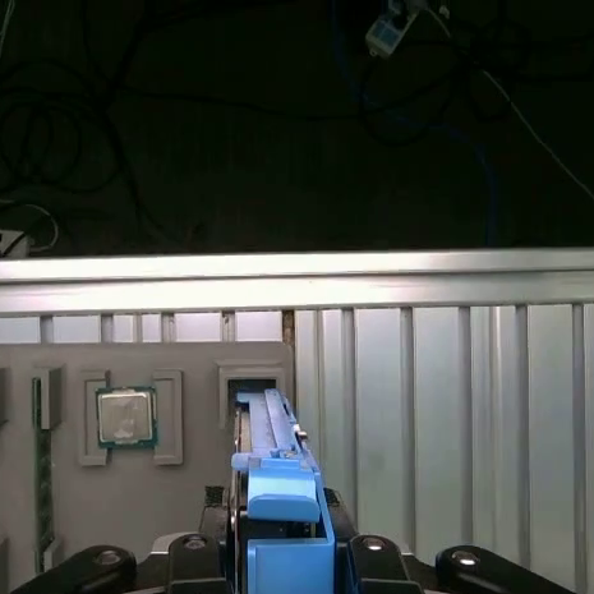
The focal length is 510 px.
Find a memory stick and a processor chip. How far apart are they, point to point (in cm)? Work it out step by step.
Memory stick: pixel (42, 474), depth ≈ 31.2 cm
Processor chip: pixel (127, 417), depth ≈ 31.2 cm
Gap across the image ≈ 6.4 cm
Depth gap = 31.2 − 31.2 = 0.0 cm
Straight-line distance = √(gap across the image² + depth gap²) = √(6.4² + 0.0²) = 6.4 cm
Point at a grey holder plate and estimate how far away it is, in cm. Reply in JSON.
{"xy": [17, 512], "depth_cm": 32.1}
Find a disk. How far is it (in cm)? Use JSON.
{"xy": [282, 512], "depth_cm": 12.1}
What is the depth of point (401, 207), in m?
1.17
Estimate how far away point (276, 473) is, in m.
0.13
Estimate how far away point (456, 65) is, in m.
1.16
